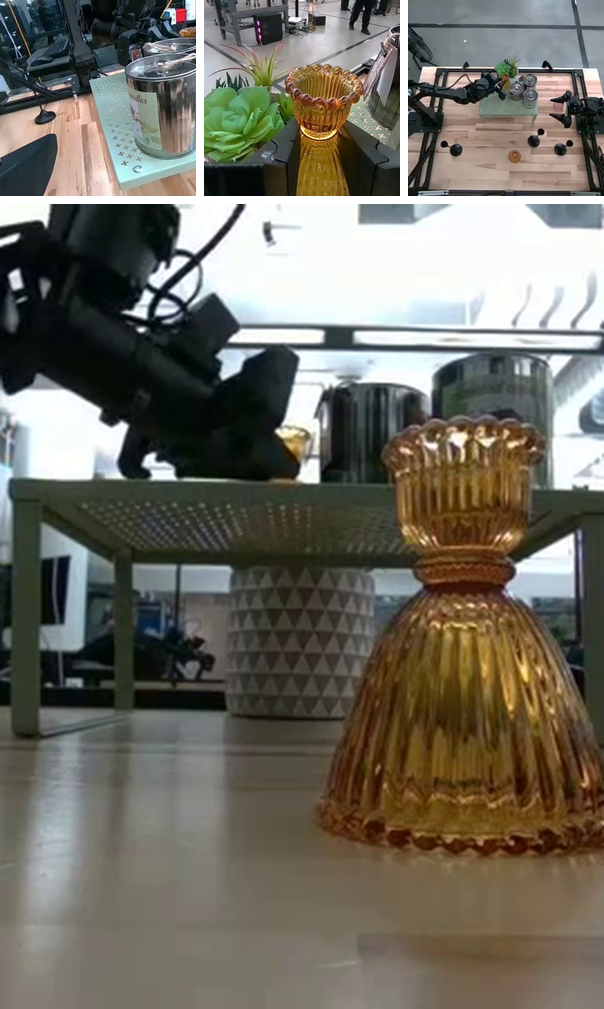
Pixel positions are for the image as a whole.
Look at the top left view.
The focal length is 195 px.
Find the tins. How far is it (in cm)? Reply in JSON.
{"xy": [166, 104], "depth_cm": 17.1}
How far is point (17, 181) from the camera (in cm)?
6.9
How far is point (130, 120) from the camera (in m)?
0.280
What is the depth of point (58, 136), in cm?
53.7
